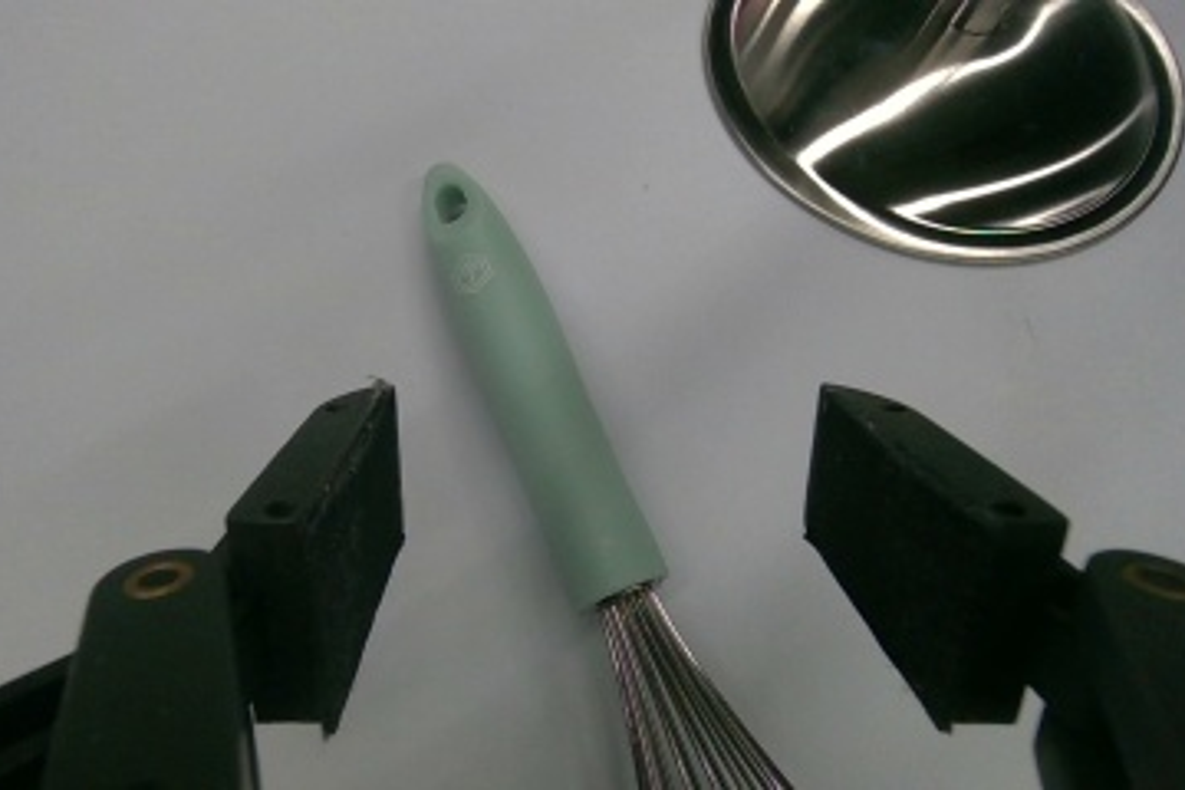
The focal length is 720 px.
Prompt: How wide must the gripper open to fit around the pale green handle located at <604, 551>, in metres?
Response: 0.021 metres

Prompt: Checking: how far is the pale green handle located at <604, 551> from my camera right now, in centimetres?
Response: 14.7 centimetres

